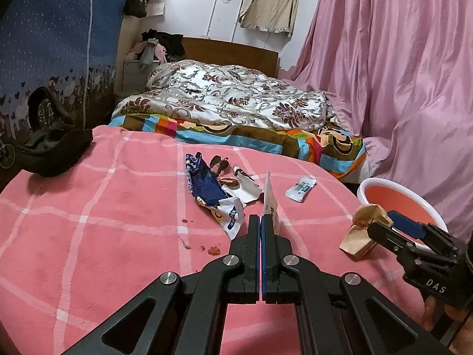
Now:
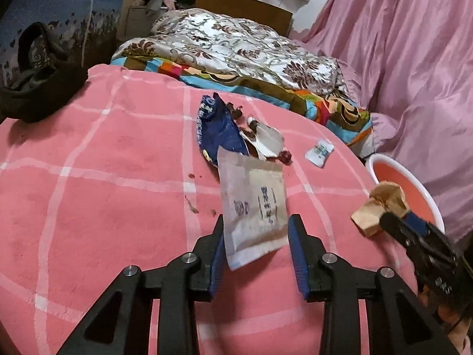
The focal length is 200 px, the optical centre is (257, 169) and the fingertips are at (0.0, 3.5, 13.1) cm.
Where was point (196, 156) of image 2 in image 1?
[188, 204]
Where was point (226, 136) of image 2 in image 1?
[209, 189]
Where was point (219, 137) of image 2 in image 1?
[204, 189]
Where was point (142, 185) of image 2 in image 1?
[144, 229]
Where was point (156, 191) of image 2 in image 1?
[156, 234]
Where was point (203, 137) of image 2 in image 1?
[193, 187]
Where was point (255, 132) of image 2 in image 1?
[238, 180]
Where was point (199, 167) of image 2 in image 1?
[191, 213]
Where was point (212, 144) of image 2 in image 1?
[200, 194]
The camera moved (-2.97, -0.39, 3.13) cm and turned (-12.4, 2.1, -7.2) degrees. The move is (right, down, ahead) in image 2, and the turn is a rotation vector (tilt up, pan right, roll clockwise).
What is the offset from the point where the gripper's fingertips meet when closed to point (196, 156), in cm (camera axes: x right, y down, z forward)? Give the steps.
Same point in image 1: (188, 204)
Lens distortion: too large to triangulate
Estimated depth ~ 17.4 cm
Right of the camera ~ -5.5 cm
Down from the camera ~ -1.2 cm
From the fingertips = (right, down, depth) - fingertips = (-5.5, -1.2, 17.4) - (0.0, 3.5, 13.1) = (-5.5, -4.7, 4.3) cm
Between the fingers? no
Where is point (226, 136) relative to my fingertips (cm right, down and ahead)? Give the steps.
Same point in image 1: (209, 189)
Lens distortion: too large to triangulate
Estimated depth ~ 18.9 cm
Right of the camera = (x - centre x) * depth / focal length = (226 - 257) * 18.9 / 200 = -2.9 cm
Down from the camera = (y - centre y) * depth / focal length = (136 - 169) * 18.9 / 200 = -3.1 cm
From the fingertips = (right, down, depth) - fingertips = (-2.9, -3.1, 18.9) - (0.0, 3.5, 13.1) = (-2.9, -6.6, 5.8) cm
Between the fingers? no
